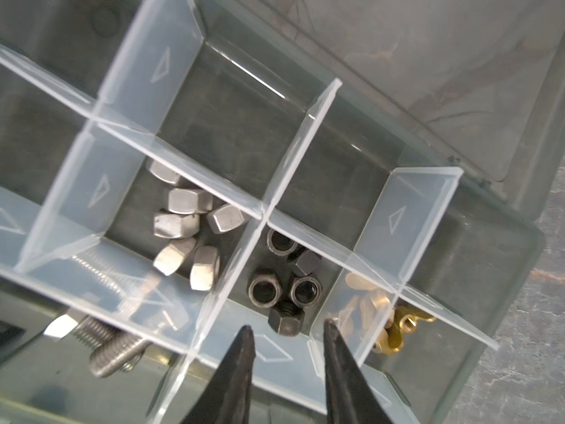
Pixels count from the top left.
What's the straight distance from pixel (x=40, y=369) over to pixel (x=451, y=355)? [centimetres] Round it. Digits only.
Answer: 23
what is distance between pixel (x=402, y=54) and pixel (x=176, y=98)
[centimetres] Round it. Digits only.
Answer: 15
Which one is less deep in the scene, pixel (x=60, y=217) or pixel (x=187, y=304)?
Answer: pixel (x=60, y=217)
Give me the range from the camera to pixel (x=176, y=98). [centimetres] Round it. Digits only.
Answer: 14
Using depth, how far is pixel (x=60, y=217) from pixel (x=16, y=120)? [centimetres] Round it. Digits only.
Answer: 8
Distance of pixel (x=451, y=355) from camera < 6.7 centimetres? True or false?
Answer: False.
